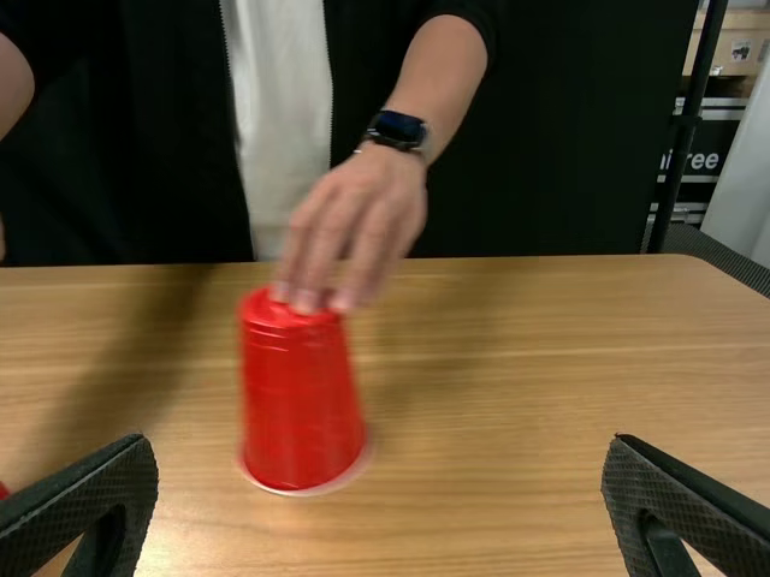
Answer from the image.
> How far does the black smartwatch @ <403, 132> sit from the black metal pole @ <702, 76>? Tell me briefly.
About 995 mm, straight-line.
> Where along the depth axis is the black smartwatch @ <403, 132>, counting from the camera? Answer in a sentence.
The black smartwatch @ <403, 132> sits about 365 mm away.
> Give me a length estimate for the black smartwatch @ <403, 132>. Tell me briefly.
Roughly 46 mm.
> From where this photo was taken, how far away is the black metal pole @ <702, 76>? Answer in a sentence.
I'd say 1002 mm.
